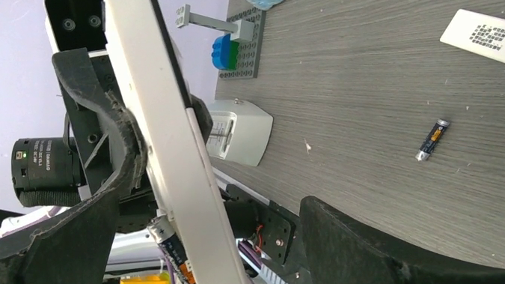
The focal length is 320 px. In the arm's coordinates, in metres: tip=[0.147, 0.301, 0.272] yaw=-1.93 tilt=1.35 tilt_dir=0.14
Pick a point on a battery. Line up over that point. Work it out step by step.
Battery: at (442, 124)
Going straight down, the gripper lands at: (207, 201)
Gap right in the image ≈ -0.030 m, ignoring height (the point only appears right of the landing spot because of the viewpoint)
Gap up in the image ≈ 0.075 m
Image right, in the arm's axes = (cos(yaw), sin(yaw)) = (cos(-1.93), sin(-1.93)) = (-0.352, -0.936)
Image up, in the arm's axes = (-sin(yaw), cos(yaw)) = (0.936, -0.352)
Move = gap right · image right + gap up · image up = -0.030 · (-0.352, -0.936) + 0.075 · (0.936, -0.352) = (0.081, 0.002) m
Goal = tip + move = (0.147, 0.301) + (0.081, 0.002) = (0.228, 0.303) m
Distance to move = √(0.081² + 0.002²) = 0.081 m
Lined up before the move (within 0.02 m)? 0.081 ≥ 0.02, so no
